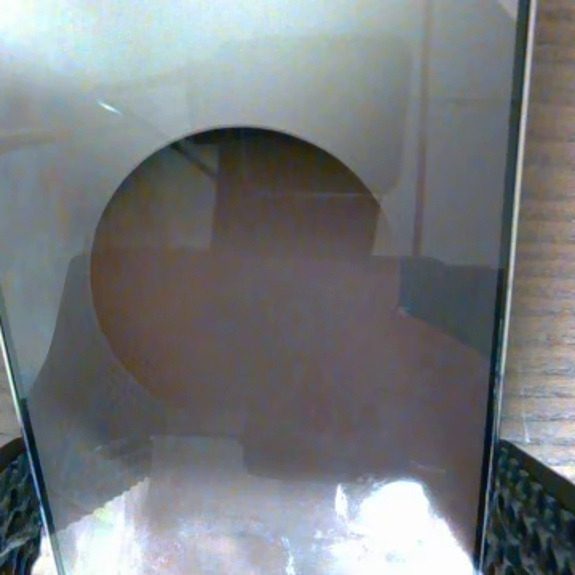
Centering the claw on the phone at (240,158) means moving it 0 cm to the left and 6 cm up.
